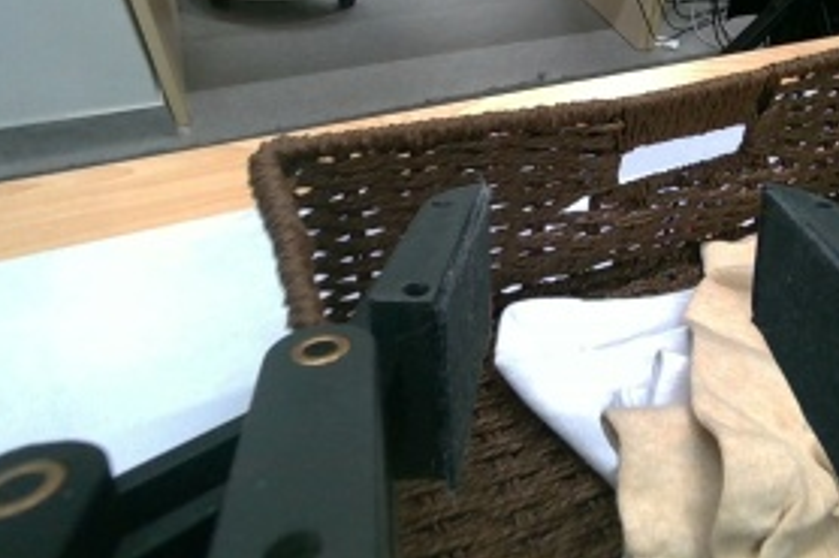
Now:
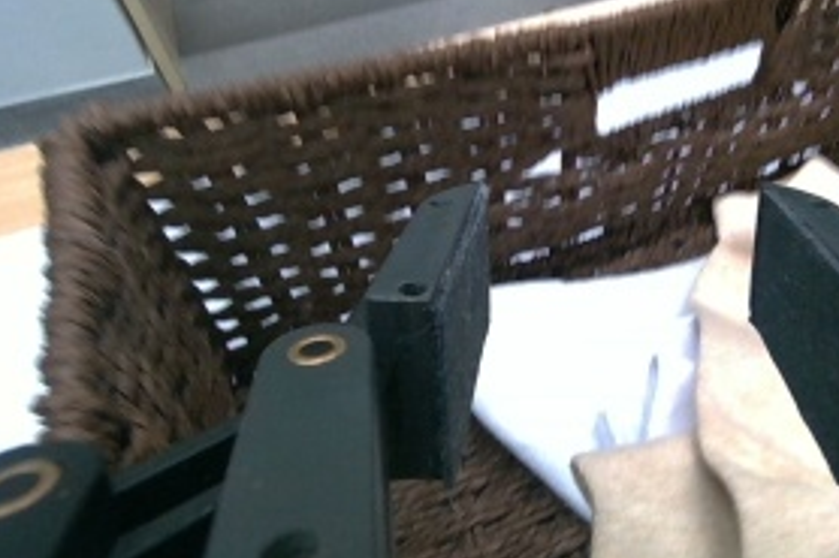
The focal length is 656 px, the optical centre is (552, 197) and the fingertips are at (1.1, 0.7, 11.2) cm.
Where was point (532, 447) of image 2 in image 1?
[563, 415]
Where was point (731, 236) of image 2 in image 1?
[716, 271]
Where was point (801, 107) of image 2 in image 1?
[773, 175]
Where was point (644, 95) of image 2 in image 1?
[655, 157]
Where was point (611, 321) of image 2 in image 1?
[620, 330]
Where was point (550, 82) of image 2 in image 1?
[589, 143]
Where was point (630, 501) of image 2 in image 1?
[644, 441]
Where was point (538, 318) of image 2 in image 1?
[561, 326]
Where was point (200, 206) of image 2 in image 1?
[332, 214]
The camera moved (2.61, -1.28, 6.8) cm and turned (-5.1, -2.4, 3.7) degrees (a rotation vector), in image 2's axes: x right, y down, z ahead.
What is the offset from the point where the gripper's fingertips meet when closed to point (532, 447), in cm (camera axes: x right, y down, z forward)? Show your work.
Same point in image 1: (563, 415)
Lens distortion: small
Corrected for the turn = (563, 415) rotated by (5.1, 2.4, -3.7) degrees = (602, 350)
Parallax in y = 350 - 447 = -97 px
Pixels from centre = 350 - 197 = 153 px
Depth = (focal length · move down - pixels from centre · move ahead) / parallax = (656 · (-1.28) - 153 · 6.8) / (-97) = (-839.68 - 1040.4) / (-97) = -1880.08 / (-97) = 19.4 cm
Right of the camera = (x - centre x) · depth / focal length = (532 - 552) · 19.4 / 656 = -0.6 cm
Down from the camera = (y - centre y) · depth / focal length = (447 - 197) · 19.4 / 656 = 7.4 cm
Offset = (right, down, depth) - fingertips = (-0.6, 7.4, 19.4) - (1.1, 0.7, 11.2) = (-1.7, 6.7, 8.2) cm
Would closing now pinch that exact spot? no
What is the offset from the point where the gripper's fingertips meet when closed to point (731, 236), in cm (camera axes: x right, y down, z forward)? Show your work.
Same point in image 1: (716, 271)
Lens distortion: small
Corrected for the turn = (716, 271) rotated by (5.1, 2.4, -3.7) degrees = (747, 201)
Parallax in y = 201 - 236 = -35 px
Pixels from centre = 201 - 197 = 4 px
Depth = (focal length · move down - pixels from centre · move ahead) / parallax = (656 · (-1.28) - 4 · 6.8) / (-35) = (-839.68 - 27.2) / (-35) = -866.88 / (-35) = 24.8 cm
Right of the camera = (x - centre x) · depth / focal length = (731 - 552) · 24.8 / 656 = 6.8 cm
Down from the camera = (y - centre y) · depth / focal length = (236 - 197) · 24.8 / 656 = 1.5 cm
Offset = (right, down, depth) - fingertips = (6.8, 1.5, 24.8) - (1.1, 0.7, 11.2) = (5.7, 0.8, 13.6) cm
Would closing now pinch that exact spot? no
